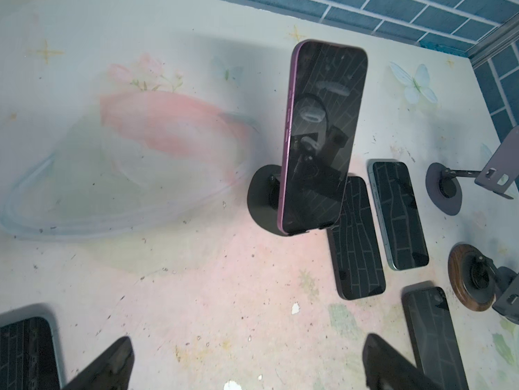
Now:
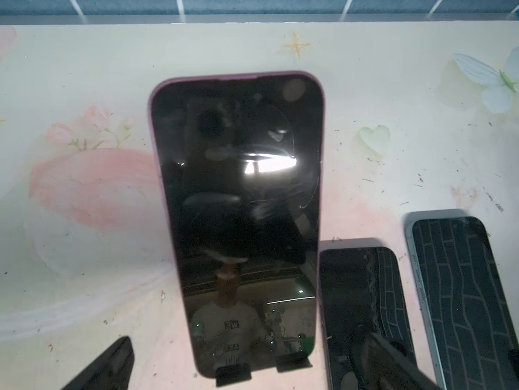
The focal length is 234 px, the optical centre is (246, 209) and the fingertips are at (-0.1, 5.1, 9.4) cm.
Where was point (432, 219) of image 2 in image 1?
[382, 162]
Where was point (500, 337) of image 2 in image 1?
[415, 226]
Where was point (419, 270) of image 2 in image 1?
[377, 192]
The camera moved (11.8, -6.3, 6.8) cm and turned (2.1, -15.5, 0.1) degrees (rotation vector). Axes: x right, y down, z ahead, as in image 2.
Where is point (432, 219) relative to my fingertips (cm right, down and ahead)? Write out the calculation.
Match in image 1: (382, 162)
Lens distortion: small, but non-square pixels can throw off triangulation
Estimated depth ≈ 21.7 cm
Right of the camera = (x - centre x) · depth / focal length = (432 - 246) · 21.7 / 234 = 17.2 cm
Down from the camera = (y - centre y) · depth / focal length = (219 - 209) · 21.7 / 234 = 0.9 cm
From the fingertips = (right, down, depth) - fingertips = (17.2, 0.9, 21.7) - (-0.1, 5.1, 9.4) = (17.3, -4.2, 12.3) cm
Is that point where the fingertips would close? no
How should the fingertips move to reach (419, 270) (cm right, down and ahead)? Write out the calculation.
Match in image 1: (377, 192)
Lens distortion: small, but non-square pixels can throw off triangulation
Estimated depth ≈ 20.7 cm
Right of the camera ≈ 15.4 cm
Down from the camera ≈ 5.0 cm
From the fingertips = (right, down, depth) - fingertips = (15.4, 5.0, 20.7) - (-0.1, 5.1, 9.4) = (15.5, -0.1, 11.3) cm
Is that point where the fingertips would close? no
